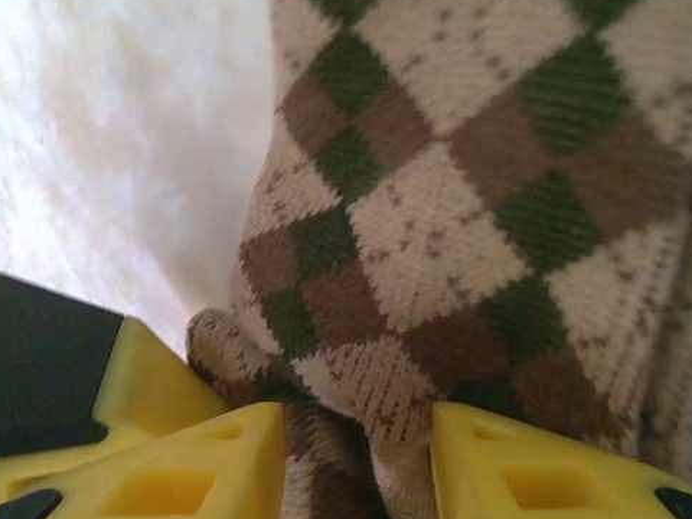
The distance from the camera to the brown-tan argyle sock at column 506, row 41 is 3 inches.
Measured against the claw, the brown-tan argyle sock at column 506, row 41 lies right.
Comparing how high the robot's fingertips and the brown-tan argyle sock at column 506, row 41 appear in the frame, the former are lower.
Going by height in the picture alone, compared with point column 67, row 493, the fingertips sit higher.
